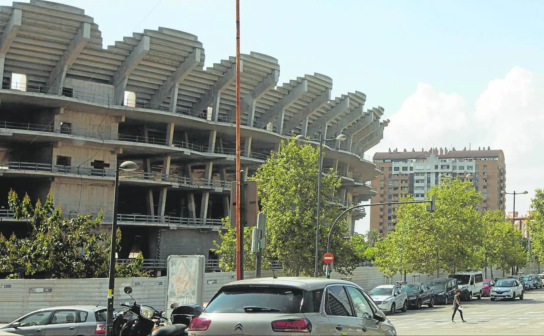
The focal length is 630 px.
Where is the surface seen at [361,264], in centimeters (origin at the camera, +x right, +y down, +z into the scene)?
(1089, 1166, 7675)

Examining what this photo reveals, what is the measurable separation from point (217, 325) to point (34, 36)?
4697 centimetres

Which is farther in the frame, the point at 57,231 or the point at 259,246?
the point at 57,231

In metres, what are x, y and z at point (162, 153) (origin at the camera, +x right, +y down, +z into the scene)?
(-10.39, -1.38, 60.38)

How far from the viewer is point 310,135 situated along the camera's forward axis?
72062 mm

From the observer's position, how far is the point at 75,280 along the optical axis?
2912 cm

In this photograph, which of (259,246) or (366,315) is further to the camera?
(259,246)

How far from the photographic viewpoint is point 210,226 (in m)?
61.5

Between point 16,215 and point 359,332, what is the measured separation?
29.8m

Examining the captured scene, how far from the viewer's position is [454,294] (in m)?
43.4

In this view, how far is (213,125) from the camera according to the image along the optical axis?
199 ft

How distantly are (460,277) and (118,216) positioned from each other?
30.8 m

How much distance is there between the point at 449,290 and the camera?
140ft

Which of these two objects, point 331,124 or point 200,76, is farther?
point 331,124

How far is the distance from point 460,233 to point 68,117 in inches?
1376

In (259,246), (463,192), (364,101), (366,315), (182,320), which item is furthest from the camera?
(364,101)

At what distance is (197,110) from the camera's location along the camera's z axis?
6166 centimetres

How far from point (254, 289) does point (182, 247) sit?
179 feet

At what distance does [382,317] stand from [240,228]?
9.02 m

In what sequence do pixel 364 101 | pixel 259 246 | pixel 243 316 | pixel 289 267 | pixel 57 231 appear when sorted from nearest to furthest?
1. pixel 243 316
2. pixel 259 246
3. pixel 57 231
4. pixel 289 267
5. pixel 364 101

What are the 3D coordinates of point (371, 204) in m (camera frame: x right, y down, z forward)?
(5.27, 1.93, 33.69)

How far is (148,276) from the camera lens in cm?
3816

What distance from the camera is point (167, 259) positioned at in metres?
22.8
